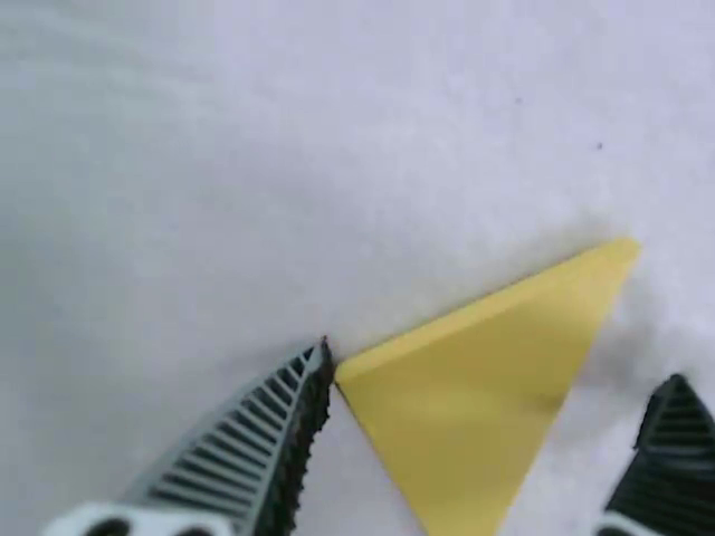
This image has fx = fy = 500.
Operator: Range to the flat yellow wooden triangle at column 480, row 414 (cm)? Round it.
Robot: around 11 cm
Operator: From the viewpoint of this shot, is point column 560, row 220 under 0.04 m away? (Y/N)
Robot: N
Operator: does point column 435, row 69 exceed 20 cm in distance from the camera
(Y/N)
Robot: N
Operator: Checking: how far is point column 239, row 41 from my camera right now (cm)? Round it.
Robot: around 9 cm
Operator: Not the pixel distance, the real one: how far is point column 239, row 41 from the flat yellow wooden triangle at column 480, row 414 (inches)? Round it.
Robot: around 4 in
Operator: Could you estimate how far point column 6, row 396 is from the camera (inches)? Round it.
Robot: around 5 in
